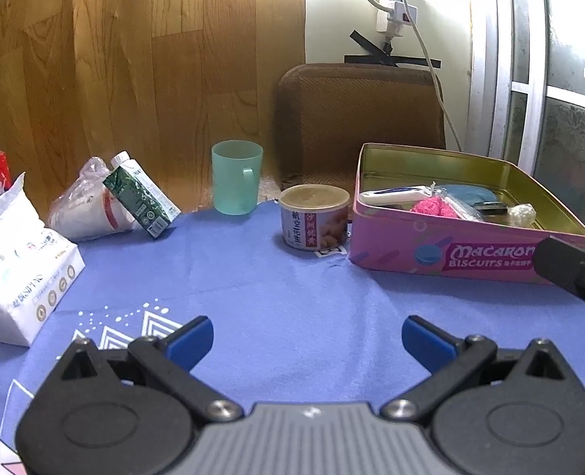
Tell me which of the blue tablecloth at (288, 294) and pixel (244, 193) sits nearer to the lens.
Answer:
the blue tablecloth at (288, 294)
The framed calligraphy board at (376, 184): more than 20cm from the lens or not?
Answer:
no framed calligraphy board visible
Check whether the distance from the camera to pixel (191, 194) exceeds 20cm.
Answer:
yes
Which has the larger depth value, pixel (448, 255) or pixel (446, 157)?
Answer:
pixel (446, 157)
